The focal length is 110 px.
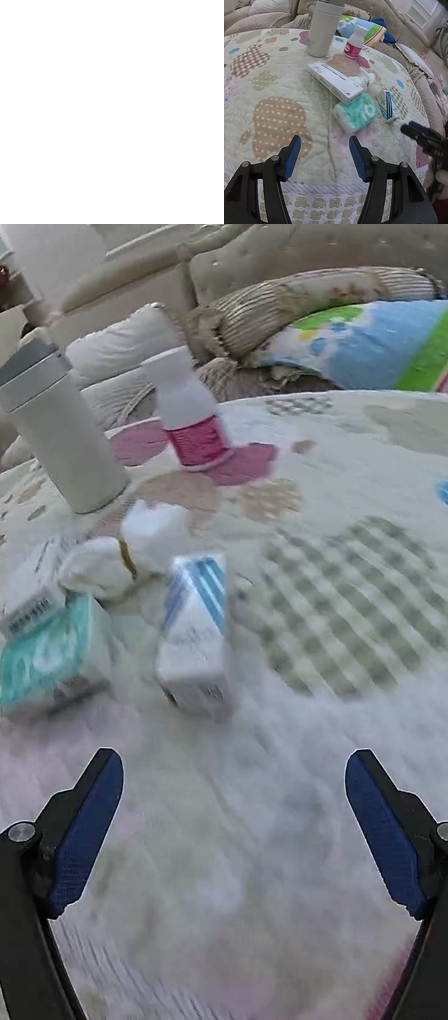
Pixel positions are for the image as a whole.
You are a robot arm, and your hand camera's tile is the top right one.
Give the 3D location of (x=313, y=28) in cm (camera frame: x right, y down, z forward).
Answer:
(-4.6, -19.1, 18.5)

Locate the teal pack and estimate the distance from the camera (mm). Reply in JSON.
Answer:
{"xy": [356, 112], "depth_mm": 171}

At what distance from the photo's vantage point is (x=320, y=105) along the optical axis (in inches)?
7.45

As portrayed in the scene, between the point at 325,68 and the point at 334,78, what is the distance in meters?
0.038

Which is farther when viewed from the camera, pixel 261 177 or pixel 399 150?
pixel 399 150

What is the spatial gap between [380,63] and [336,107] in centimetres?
32.0

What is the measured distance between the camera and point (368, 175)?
6.5 cm

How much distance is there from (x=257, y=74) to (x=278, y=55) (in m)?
0.081

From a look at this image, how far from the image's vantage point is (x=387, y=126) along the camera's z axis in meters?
0.221

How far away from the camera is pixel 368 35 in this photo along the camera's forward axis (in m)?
0.725

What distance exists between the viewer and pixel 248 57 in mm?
185

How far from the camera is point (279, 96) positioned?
16.9 cm

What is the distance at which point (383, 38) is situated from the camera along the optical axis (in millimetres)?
854

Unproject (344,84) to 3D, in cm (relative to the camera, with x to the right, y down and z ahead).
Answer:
(1.4, -4.5, 17.2)

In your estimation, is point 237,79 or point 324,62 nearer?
point 237,79

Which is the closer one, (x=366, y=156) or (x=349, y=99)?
(x=366, y=156)

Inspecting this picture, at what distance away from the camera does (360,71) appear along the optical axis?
22.7 centimetres

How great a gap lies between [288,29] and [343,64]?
285mm
